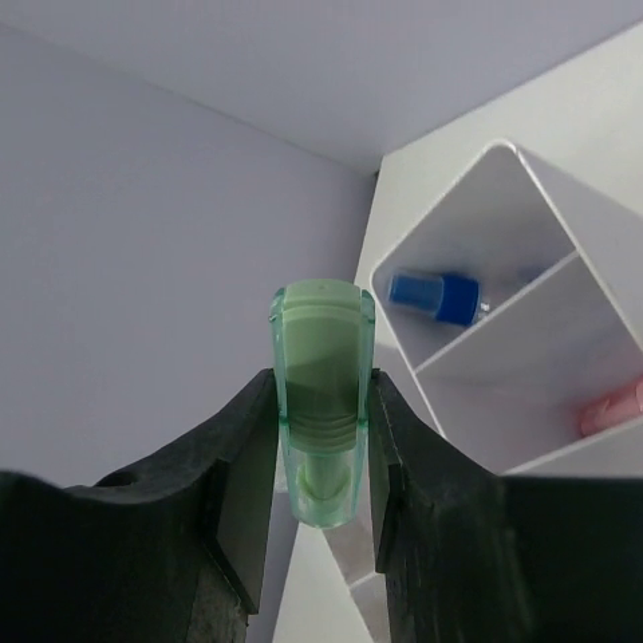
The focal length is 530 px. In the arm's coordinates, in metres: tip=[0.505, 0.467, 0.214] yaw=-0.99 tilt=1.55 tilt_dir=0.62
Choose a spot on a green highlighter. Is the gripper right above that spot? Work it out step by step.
Green highlighter: at (323, 389)
Where the gripper would land: (559, 448)
Error right in the picture ≈ 0.010 m, after correcting for the viewing angle (in raw pixels, the point is left of the landing spot)
Error up in the picture ≈ -0.008 m, after correcting for the viewing angle (in raw pixels, the point is above the landing spot)
Picture right, in the arm's axes = (cos(yaw), sin(yaw)) = (cos(-0.99), sin(-0.99)) = (0.549, -0.836)
Picture up, in the arm's axes = (-sin(yaw), cos(yaw)) = (0.836, 0.549)
Move = error right × picture right + error up × picture up = 0.010 × (0.549, -0.836) + (-0.008) × (0.836, 0.549) = (-0.001, -0.013) m
Target = tip + move = (0.505, 0.467) + (-0.001, -0.013) = (0.504, 0.454) m
Length of the move = √((-0.001)² + (-0.013)²) = 0.013 m
Lined up (within 0.02 m)? 0.013 < 0.02, so yes
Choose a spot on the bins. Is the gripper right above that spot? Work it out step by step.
Bins: at (600, 255)
Where the gripper would land: (559, 448)
Error right in the picture ≈ 0.048 m
Error up in the picture ≈ 0.045 m
Picture right, in the arm's axes = (cos(yaw), sin(yaw)) = (cos(-0.99), sin(-0.99)) = (0.549, -0.836)
Picture up, in the arm's axes = (-sin(yaw), cos(yaw)) = (0.836, 0.549)
Move = error right × picture right + error up × picture up = 0.048 × (0.549, -0.836) + 0.045 × (0.836, 0.549) = (0.064, -0.015) m
Target = tip + move = (0.505, 0.467) + (0.064, -0.015) = (0.569, 0.452) m
Length of the move = √(0.064² + (-0.015)²) = 0.066 m
Lined up (within 0.02 m)? 0.066 ≥ 0.02, so no
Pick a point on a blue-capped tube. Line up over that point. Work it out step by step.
Blue-capped tube: at (437, 295)
Where the gripper would land: (559, 448)
Error right in the picture ≈ -0.024 m
Error up in the picture ≈ 0.077 m
Picture right, in the arm's axes = (cos(yaw), sin(yaw)) = (cos(-0.99), sin(-0.99)) = (0.549, -0.836)
Picture up, in the arm's axes = (-sin(yaw), cos(yaw)) = (0.836, 0.549)
Move = error right × picture right + error up × picture up = -0.024 × (0.549, -0.836) + 0.077 × (0.836, 0.549) = (0.051, 0.062) m
Target = tip + move = (0.505, 0.467) + (0.051, 0.062) = (0.556, 0.529) m
Length of the move = √(0.051² + 0.062²) = 0.080 m
Lined up already (within 0.02 m)? 0.080 ≥ 0.02, so no
